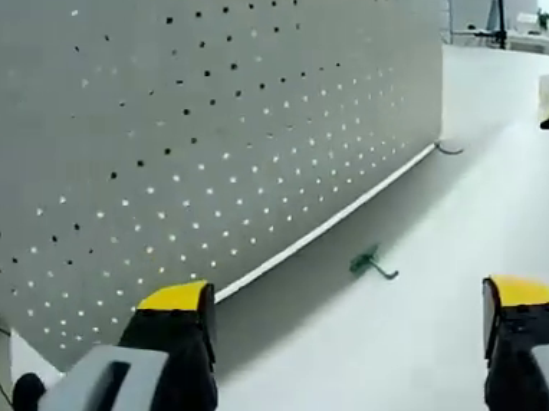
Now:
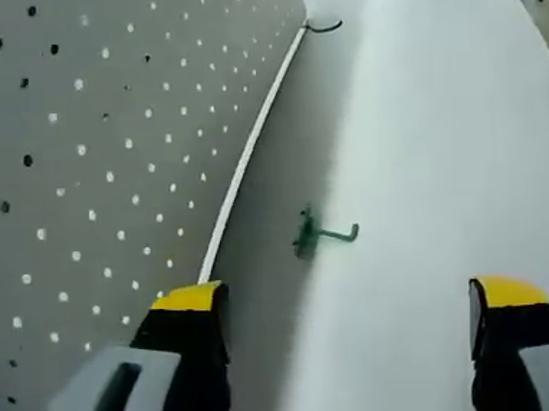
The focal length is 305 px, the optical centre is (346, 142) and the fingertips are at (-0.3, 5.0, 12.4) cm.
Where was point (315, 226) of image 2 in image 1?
[373, 259]
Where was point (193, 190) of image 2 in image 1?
[294, 212]
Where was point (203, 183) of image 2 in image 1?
[303, 212]
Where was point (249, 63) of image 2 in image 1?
[383, 150]
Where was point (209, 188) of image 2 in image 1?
[306, 217]
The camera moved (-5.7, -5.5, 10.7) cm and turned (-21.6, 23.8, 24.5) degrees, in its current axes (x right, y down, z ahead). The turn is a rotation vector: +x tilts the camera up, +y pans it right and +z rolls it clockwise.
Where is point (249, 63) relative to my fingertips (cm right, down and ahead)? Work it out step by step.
Same point in image 1: (383, 150)
Lens distortion: too large to triangulate
Depth by eye ≈ 29.5 cm
Right of the camera ≈ -10.0 cm
Down from the camera ≈ -8.0 cm
Offset = (right, down, depth) − fingertips = (-10.0, -8.0, 29.5) − (-0.3, 5.0, 12.4) = (-9.7, -13.0, 17.1) cm
Would the fingertips close on that exact spot? no
